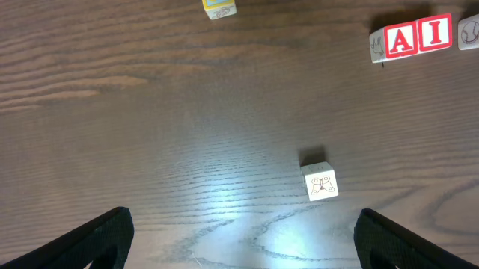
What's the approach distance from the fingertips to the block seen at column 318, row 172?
13.5 cm
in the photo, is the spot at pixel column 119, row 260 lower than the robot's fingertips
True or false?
True
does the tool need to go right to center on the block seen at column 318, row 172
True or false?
True
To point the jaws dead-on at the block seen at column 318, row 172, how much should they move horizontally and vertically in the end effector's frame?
7.9 cm right and 7.1 cm down
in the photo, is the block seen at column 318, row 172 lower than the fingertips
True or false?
False
